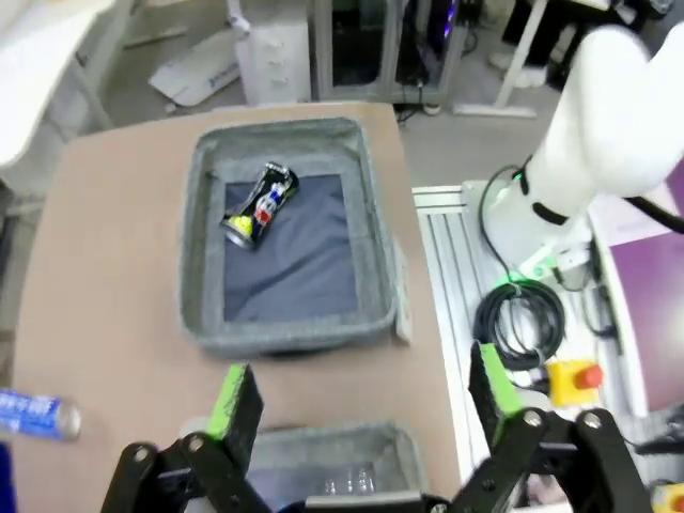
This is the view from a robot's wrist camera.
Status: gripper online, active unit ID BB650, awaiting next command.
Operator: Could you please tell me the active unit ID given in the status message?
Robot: BB650
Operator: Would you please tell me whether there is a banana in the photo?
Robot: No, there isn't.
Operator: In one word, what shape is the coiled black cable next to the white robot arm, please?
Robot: Round
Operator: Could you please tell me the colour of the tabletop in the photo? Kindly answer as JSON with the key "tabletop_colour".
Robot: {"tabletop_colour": "tan"}
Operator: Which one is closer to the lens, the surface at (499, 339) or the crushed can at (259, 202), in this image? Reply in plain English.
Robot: The crushed can at (259, 202).
